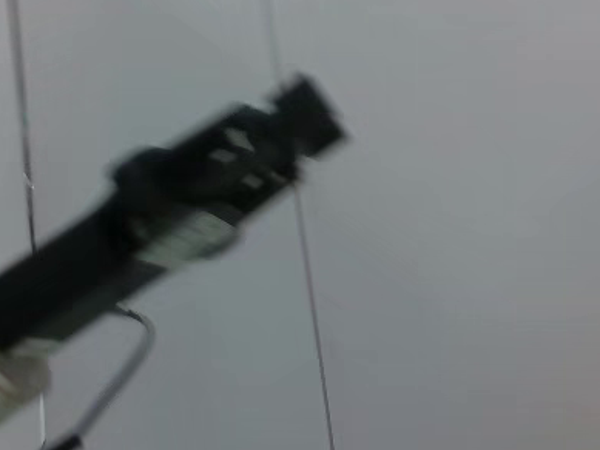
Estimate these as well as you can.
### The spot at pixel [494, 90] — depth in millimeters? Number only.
649

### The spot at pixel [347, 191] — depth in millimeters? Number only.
737

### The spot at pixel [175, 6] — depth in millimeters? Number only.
893

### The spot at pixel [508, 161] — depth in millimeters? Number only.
639

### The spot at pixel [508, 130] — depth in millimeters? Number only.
640

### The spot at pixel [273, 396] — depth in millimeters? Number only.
779

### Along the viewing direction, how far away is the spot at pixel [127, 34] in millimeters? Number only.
943

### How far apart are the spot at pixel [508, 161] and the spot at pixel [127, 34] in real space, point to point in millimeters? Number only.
463

